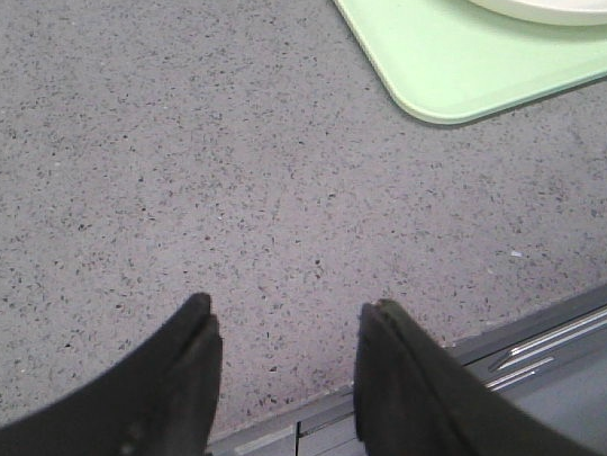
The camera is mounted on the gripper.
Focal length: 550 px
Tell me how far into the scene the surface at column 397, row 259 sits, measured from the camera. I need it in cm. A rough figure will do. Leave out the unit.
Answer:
29
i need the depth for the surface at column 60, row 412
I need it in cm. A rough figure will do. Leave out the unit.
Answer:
7
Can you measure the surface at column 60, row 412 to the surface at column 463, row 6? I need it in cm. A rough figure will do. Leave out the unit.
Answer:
38
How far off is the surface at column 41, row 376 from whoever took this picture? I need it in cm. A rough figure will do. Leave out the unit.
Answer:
26
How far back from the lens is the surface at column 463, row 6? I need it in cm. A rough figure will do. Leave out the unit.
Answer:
37
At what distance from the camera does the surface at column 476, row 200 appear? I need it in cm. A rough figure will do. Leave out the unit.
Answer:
31
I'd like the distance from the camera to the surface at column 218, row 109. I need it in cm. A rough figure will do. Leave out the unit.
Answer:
33
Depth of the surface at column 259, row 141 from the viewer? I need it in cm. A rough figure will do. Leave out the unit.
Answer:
32
